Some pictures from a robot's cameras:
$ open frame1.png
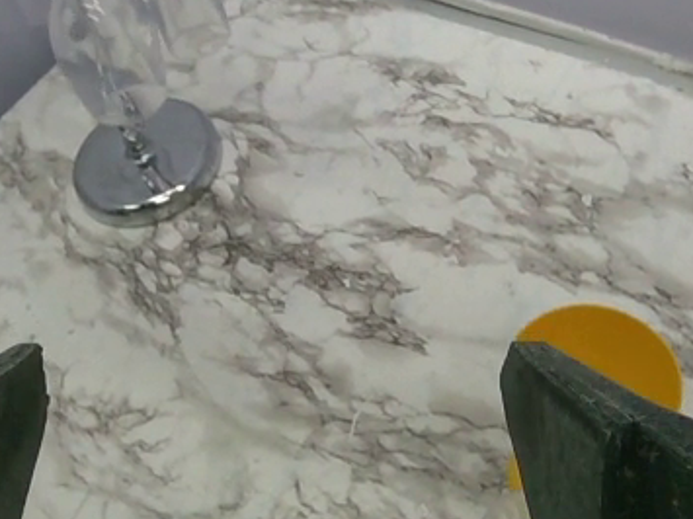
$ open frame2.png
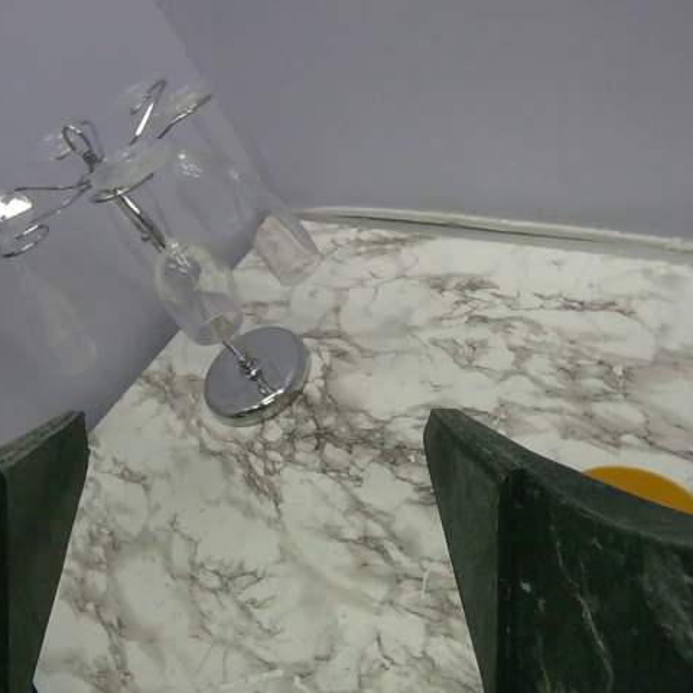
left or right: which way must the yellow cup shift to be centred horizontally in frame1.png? left
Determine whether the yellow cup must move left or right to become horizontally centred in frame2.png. left
